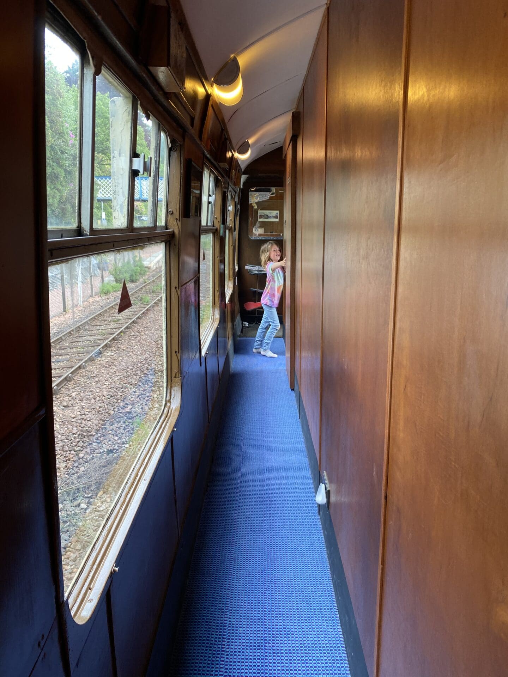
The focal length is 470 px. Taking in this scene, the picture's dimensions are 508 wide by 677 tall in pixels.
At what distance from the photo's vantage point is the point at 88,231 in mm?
1419

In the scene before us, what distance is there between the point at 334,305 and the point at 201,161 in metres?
1.59

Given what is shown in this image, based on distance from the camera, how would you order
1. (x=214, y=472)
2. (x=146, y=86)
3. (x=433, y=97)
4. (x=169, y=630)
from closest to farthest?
(x=433, y=97), (x=146, y=86), (x=169, y=630), (x=214, y=472)

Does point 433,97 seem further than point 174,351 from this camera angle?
No

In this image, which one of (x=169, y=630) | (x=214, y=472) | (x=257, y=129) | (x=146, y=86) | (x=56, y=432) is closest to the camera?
(x=56, y=432)

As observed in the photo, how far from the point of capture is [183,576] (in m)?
2.65

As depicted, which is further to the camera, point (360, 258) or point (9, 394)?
point (360, 258)

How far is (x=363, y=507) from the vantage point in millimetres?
1810

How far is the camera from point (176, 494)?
2584 mm

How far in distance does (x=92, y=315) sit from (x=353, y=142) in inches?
49.7

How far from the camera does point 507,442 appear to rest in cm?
73

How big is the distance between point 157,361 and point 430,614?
2.03m

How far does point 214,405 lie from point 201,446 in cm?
89

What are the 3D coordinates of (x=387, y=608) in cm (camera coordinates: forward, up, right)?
(145, -84, 41)

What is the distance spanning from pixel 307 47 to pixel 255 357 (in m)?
4.65

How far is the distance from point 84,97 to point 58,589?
1.33 meters

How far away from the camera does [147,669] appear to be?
6.01 ft

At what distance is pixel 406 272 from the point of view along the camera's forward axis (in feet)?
4.13

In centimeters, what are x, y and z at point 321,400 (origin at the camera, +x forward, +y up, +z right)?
(309, -41, 44)

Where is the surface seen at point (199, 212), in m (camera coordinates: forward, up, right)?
(3.30, 0.89, -0.38)

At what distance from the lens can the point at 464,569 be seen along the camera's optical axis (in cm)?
89

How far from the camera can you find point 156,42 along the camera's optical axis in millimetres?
1661

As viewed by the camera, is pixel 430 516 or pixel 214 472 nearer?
pixel 430 516
